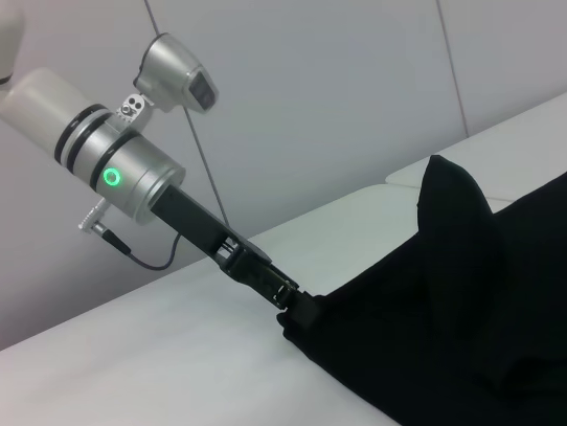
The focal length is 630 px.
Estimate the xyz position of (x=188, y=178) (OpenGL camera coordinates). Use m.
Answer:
(-0.127, 0.046, -0.849)

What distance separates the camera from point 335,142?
90.8cm

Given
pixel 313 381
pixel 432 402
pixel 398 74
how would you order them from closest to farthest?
pixel 432 402 → pixel 313 381 → pixel 398 74

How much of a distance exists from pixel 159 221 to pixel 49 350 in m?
0.232

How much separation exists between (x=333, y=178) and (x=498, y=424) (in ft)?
1.962

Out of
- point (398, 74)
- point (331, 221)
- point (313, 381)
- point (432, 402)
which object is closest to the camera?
point (432, 402)

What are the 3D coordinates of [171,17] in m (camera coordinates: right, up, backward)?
(-0.141, 0.246, -0.805)

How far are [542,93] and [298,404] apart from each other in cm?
77.8

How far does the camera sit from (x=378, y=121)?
924mm

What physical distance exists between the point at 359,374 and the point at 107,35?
0.551 meters

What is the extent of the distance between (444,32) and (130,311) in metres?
0.596

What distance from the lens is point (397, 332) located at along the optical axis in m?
0.466

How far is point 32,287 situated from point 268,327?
1.253 ft

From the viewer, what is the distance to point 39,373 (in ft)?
2.047

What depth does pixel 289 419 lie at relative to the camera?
0.410 meters

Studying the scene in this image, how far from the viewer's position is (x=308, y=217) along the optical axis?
828 millimetres

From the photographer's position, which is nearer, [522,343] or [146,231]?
[522,343]

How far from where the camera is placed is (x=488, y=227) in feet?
1.530

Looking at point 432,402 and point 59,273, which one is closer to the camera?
point 432,402

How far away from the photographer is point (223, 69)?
838 millimetres

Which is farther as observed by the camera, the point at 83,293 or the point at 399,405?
the point at 83,293

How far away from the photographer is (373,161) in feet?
3.060

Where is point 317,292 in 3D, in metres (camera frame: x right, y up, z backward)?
(0.032, -0.074, -0.586)
